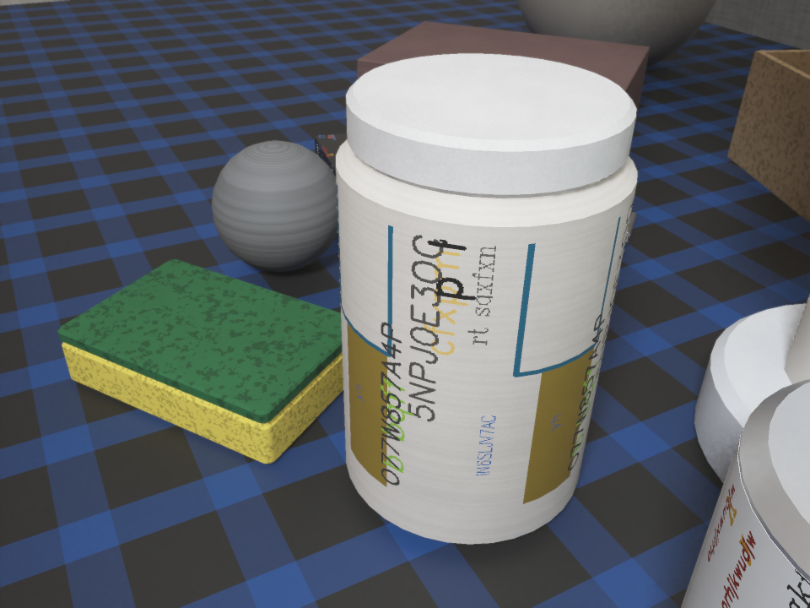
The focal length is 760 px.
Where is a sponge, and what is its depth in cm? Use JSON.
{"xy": [212, 356], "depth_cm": 29.5}
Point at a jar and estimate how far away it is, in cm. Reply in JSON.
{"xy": [477, 285], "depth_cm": 19.4}
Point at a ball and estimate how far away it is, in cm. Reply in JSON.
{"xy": [276, 206], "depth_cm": 35.9}
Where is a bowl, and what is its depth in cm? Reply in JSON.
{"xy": [620, 21], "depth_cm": 65.0}
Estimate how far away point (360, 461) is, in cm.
25.5
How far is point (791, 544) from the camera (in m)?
0.12
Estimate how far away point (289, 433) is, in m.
0.29
